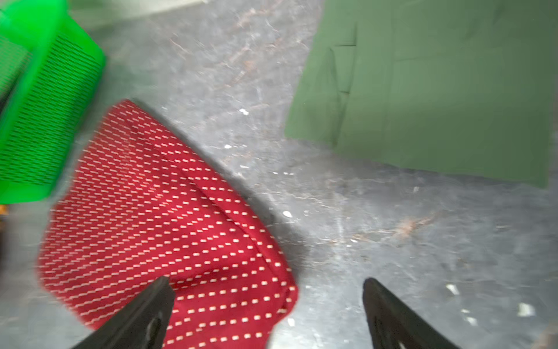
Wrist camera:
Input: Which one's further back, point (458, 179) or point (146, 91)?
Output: point (146, 91)
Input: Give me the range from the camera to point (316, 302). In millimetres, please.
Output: 203 mm
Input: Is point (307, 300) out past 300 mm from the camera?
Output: no
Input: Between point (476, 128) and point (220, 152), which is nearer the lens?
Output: point (476, 128)
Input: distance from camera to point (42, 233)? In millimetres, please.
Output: 359 mm
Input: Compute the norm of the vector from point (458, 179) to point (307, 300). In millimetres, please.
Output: 187 mm
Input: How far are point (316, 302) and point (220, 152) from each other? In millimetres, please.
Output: 210 mm
